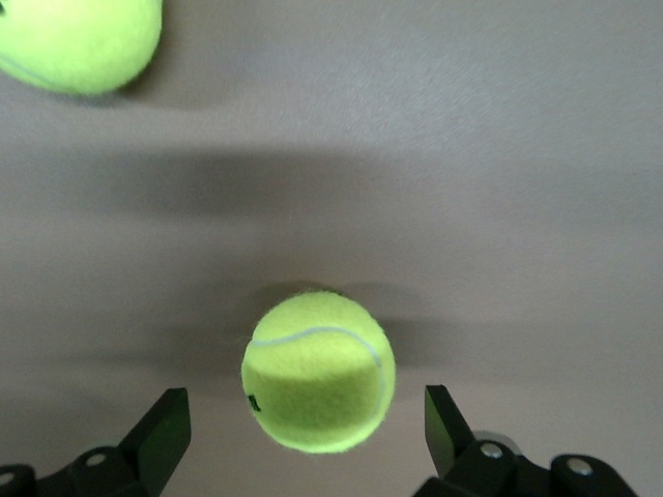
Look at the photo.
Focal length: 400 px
shallower of the ball @ 320,372 and the point at 359,183: The ball @ 320,372.
measured depth of the point at 632,373: 21.4 cm.
the point at 564,251 depth value: 19.7 cm.
the point at 353,199 distance to camera: 19.0 cm.
the point at 584,178 depth from viewpoint: 18.8 cm.
Euclidean distance the point at 368,229 to the ball @ 320,372: 7.3 cm.
